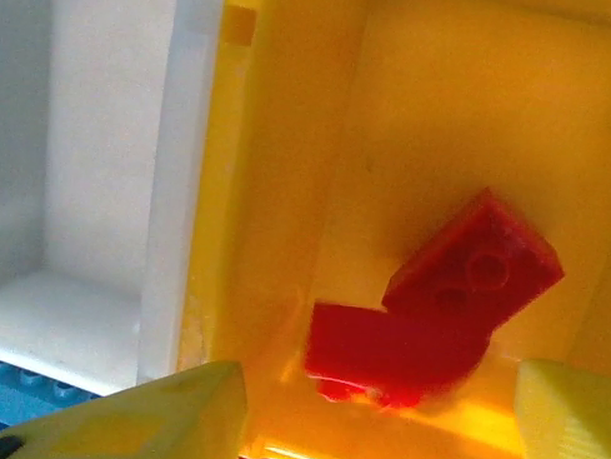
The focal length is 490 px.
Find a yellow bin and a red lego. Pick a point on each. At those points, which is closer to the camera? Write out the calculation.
Yellow bin: at (560, 53), depth ≈ 15.2 cm
Red lego: at (379, 354), depth ≈ 12.8 cm
Depths: 12.8 < 15.2
Closer: red lego
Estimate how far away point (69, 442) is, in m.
0.064
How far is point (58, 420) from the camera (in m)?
0.067
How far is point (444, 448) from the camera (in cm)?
15.2
